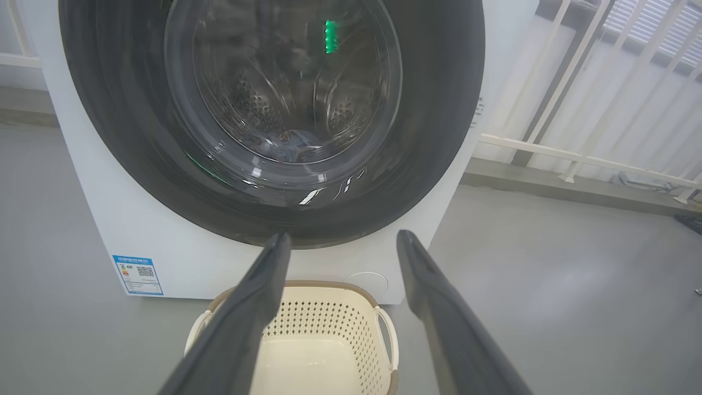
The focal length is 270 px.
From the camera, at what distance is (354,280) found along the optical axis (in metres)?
0.53

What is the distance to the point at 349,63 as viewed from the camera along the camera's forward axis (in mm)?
336

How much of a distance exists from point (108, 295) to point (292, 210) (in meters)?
0.45

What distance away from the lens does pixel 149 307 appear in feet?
1.66

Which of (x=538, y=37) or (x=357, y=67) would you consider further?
(x=538, y=37)

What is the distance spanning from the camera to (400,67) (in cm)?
31.3

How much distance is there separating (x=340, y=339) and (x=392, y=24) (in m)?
0.53

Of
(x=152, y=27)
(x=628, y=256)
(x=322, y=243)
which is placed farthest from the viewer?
(x=628, y=256)

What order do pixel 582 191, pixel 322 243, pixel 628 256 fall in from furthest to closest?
pixel 582 191
pixel 628 256
pixel 322 243

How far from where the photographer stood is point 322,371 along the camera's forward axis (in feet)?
1.56

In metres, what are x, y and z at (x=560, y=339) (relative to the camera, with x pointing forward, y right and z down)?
(0.620, 0.506, 0.353)

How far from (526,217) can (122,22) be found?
134.5 centimetres

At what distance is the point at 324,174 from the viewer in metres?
0.41

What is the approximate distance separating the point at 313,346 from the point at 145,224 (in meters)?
0.36

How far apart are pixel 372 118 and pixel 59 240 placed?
30.04 inches

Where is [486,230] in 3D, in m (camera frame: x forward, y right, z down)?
(0.976, 0.502, 0.139)

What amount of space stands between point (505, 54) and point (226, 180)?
405 millimetres

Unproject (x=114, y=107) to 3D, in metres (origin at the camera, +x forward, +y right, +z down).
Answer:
(0.282, -0.262, -0.096)

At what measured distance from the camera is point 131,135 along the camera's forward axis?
0.30 m

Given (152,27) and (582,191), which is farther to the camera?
(582,191)

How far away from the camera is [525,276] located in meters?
0.80

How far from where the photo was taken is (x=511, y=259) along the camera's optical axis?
2.797ft
